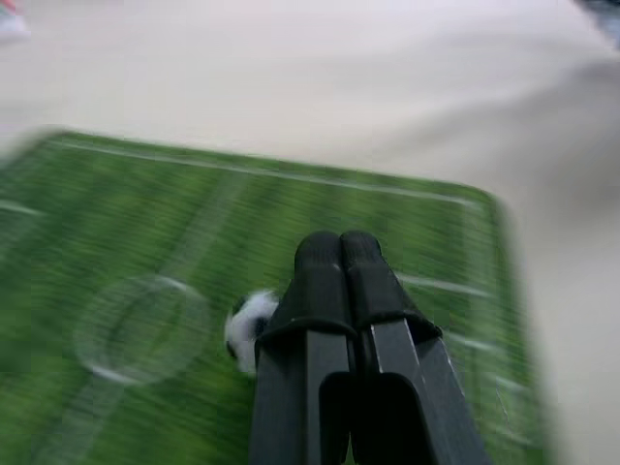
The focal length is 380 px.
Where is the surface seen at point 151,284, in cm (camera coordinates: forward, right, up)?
(13.7, -5.7, -1.8)

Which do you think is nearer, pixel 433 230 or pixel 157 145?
pixel 433 230

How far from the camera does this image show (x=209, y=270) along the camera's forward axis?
0.140m

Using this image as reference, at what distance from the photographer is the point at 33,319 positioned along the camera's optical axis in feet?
0.423

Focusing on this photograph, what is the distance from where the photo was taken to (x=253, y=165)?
190 mm

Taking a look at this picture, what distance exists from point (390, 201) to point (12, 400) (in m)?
0.147

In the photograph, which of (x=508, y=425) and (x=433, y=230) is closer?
(x=508, y=425)

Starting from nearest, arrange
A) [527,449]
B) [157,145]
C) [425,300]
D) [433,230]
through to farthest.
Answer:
1. [527,449]
2. [425,300]
3. [433,230]
4. [157,145]

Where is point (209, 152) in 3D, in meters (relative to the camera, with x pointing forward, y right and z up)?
(0.200, -0.053, 0.043)

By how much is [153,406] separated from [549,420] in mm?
108

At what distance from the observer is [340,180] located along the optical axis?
0.584 ft

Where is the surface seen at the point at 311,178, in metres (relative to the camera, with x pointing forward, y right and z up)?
(0.180, 0.001, 0.026)

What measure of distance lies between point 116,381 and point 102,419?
0.036 ft

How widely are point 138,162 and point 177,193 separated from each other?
0.123 ft

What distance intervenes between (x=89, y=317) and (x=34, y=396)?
27mm

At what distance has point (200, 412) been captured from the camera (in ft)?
0.343

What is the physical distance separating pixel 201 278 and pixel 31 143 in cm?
15.4

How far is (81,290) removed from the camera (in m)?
0.137

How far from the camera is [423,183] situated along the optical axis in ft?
0.574

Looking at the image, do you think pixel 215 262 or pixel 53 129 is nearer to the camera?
pixel 215 262

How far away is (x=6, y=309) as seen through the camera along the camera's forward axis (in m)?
0.132

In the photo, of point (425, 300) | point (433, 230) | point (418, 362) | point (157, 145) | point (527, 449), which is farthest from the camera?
point (157, 145)

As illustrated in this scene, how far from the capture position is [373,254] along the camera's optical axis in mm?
86
